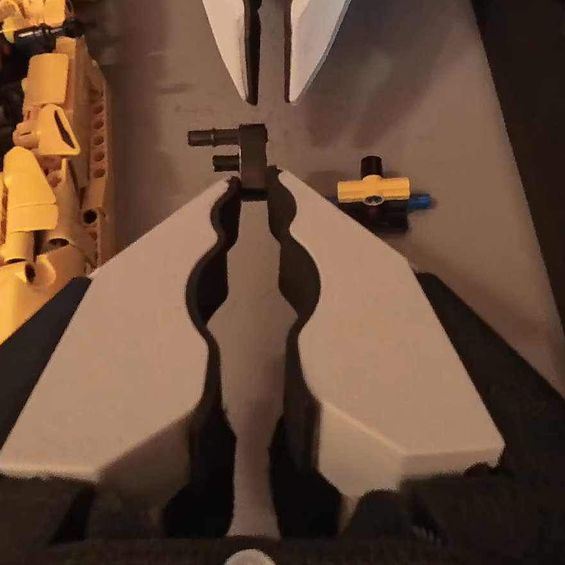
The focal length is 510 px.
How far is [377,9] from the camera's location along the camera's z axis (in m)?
0.22

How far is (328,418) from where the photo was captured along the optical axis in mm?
73

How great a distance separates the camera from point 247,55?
15.3cm

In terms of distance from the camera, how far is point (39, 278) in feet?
0.47

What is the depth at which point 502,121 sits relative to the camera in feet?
0.64

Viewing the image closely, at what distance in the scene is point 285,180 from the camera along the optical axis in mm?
124

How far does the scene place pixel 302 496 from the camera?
158 millimetres
